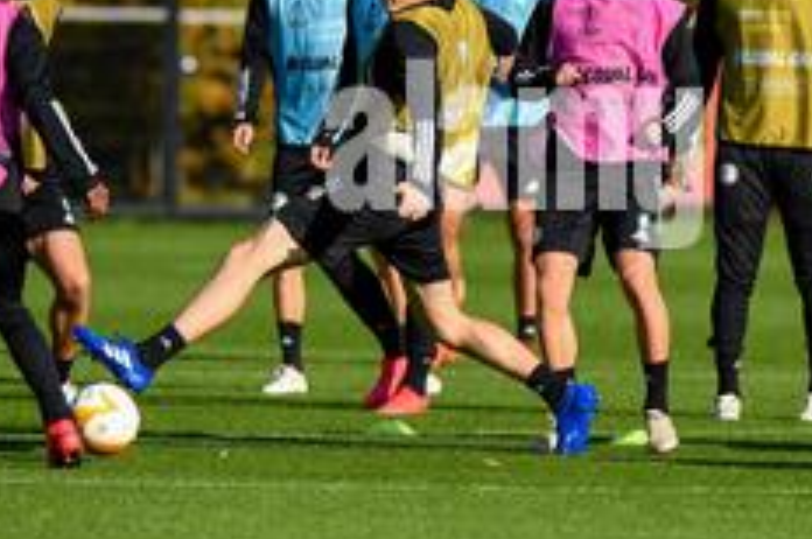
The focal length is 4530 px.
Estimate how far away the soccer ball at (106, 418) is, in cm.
1625.0
